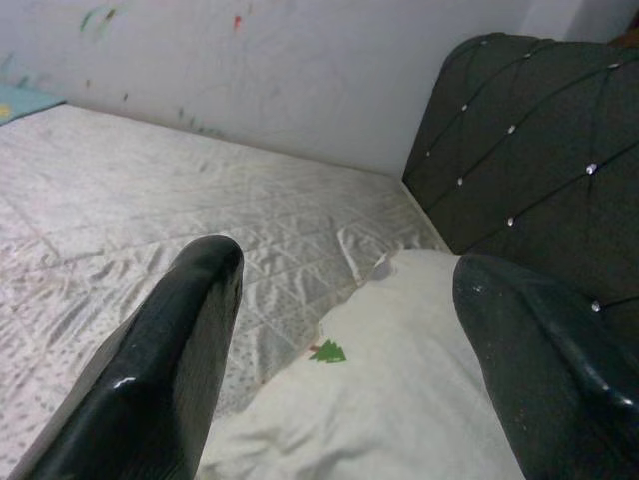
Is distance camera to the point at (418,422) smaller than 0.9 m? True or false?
true
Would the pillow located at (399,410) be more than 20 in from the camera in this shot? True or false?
false
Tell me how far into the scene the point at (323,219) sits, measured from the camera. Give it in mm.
Estimated at 1080 mm.
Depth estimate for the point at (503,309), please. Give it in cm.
I'd estimate 8.0 cm.
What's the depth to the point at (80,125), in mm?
It's 1185 mm away.
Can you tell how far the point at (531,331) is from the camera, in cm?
I'd estimate 7.0 cm.
